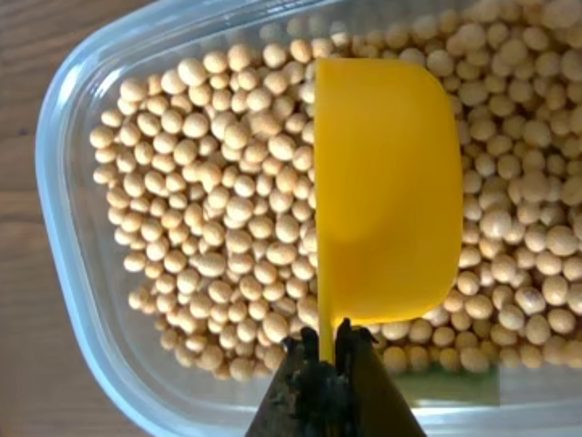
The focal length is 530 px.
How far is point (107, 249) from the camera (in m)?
0.150
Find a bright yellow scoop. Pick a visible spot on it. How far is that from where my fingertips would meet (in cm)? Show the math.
Where the fingertips would meet: pixel (313, 383), depth: about 9.5 cm
Bright yellow scoop: pixel (389, 166), depth: about 11.1 cm
Forward = object depth - fingertip depth = 11.1 - 9.5 = 1.6 cm
Right of the fingertips: about 1.6 cm
Down from the fingertips: about -4.0 cm
Distance = sqrt(forward^2 + right^2 + down^2) = sqrt(1.6^2 + 1.6^2 + (-4.0)^2) = 4.6 cm
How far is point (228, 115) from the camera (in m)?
0.139
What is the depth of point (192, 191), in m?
0.149
